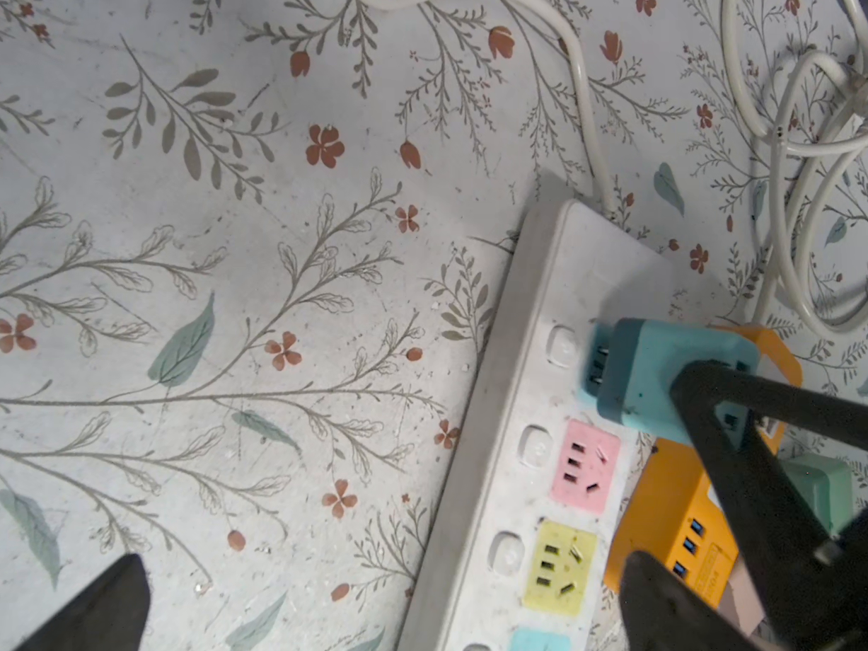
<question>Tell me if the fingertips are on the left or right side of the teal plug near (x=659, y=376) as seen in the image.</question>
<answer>Left.</answer>
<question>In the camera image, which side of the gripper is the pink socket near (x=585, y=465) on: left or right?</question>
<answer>Right.</answer>
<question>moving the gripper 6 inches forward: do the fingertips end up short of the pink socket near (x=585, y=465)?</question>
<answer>Nope.</answer>
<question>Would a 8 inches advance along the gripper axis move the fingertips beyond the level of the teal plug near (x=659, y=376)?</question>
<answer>Yep.</answer>
